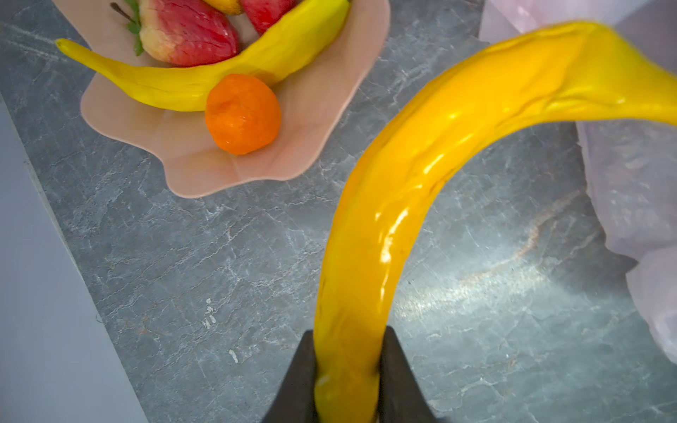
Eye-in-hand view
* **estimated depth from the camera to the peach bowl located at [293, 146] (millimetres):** 192
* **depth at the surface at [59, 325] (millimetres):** 319
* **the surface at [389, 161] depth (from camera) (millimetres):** 68
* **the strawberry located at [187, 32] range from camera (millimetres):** 189
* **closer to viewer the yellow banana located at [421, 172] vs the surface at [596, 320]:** yellow banana located at [421, 172]
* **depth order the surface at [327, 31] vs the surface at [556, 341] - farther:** surface at [556, 341]
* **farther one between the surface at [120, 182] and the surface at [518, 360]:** surface at [120, 182]
